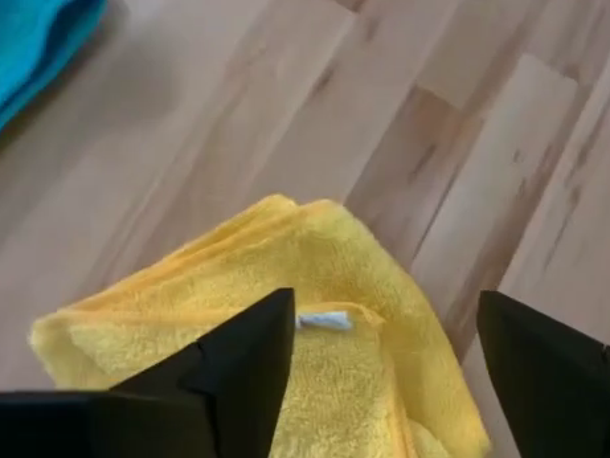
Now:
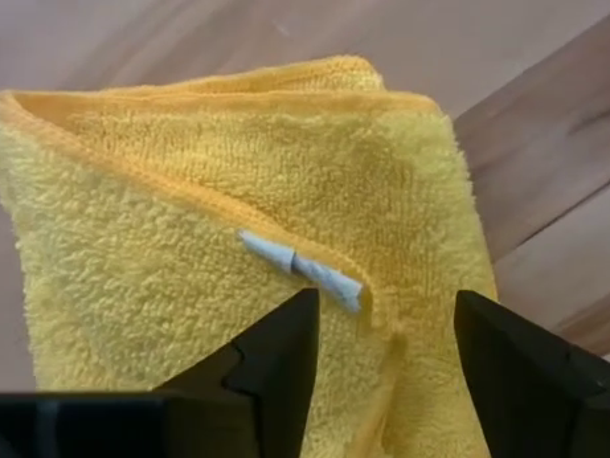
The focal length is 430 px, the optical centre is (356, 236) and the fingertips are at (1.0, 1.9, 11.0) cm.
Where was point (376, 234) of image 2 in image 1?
[333, 288]
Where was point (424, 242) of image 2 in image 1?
[363, 277]
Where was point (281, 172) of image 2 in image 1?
[257, 281]
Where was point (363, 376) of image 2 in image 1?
[373, 370]
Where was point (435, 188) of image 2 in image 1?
[355, 243]
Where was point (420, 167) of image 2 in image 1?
[340, 236]
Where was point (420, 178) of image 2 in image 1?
[343, 242]
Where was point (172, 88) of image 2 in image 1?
[161, 263]
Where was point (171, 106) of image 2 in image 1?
[165, 275]
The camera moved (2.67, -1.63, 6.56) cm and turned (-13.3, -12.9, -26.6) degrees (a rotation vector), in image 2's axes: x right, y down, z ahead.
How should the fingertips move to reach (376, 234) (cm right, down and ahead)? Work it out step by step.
Same point in image 1: (333, 288)
Lens distortion: small
With the camera's turn undone = (333, 288) rotated by (13.3, 12.9, 26.6) degrees = (429, 197)
Disparity in x = 429 - 376 = 53 px
Pixels from centre = 429 - 356 = 73 px
Depth = (focal length * move right - pixels from centre * move ahead) / disparity = (430 * 2.67 - 73 * 6.56) / 53 = (1148.1 - 478.88) / 53 = 669.22 / 53 = 12.6 cm
Right of the camera = (x - centre x) * depth / focal length = (376 - 356) * 12.6 / 430 = 0.6 cm
Down from the camera = (y - centre y) * depth / focal length = (234 - 236) * 12.6 / 430 = -0.1 cm
From the fingertips = (right, down, depth) - fingertips = (0.6, -0.1, 12.6) - (1.0, 1.9, 11.0) = (-0.4, -2.0, 1.6) cm
If I closed now, would that point be between the fingertips? no
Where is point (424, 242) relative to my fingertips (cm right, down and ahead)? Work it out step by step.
Same point in image 1: (363, 277)
Lens distortion: small
With the camera's turn undone = (363, 277) rotated by (13.3, 12.9, 26.6) degrees = (462, 201)
Disparity in y = 201 - 242 = -41 px
Pixels from centre = 201 - 236 = -35 px
Depth = (focal length * move down - pixels from centre * move ahead) / disparity = (430 * (-1.63) - (-35) * 6.56) / (-41) = (-700.9 - (-229.6)) / (-41) = -471.3 / (-41) = 11.5 cm
Right of the camera = (x - centre x) * depth / focal length = (424 - 356) * 11.5 / 430 = 1.8 cm
Down from the camera = (y - centre y) * depth / focal length = (242 - 236) * 11.5 / 430 = 0.2 cm
From the fingertips = (right, down, depth) - fingertips = (1.8, 0.2, 11.5) - (1.0, 1.9, 11.0) = (0.8, -1.7, 0.5) cm
If I closed now, would that point be between the fingertips? maybe
